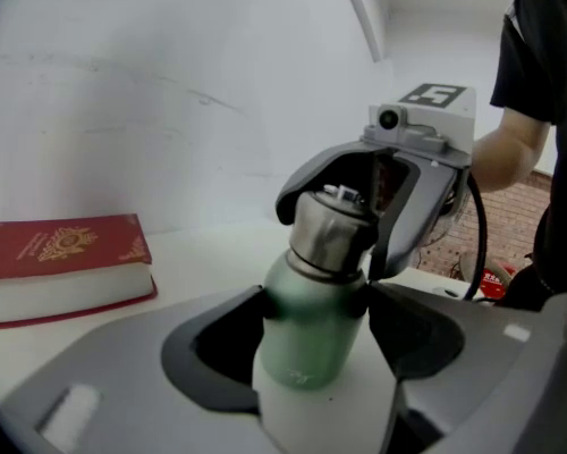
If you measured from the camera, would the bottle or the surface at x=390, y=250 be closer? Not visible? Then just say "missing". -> The surface at x=390, y=250
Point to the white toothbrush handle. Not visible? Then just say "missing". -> missing
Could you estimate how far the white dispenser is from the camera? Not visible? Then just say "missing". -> missing
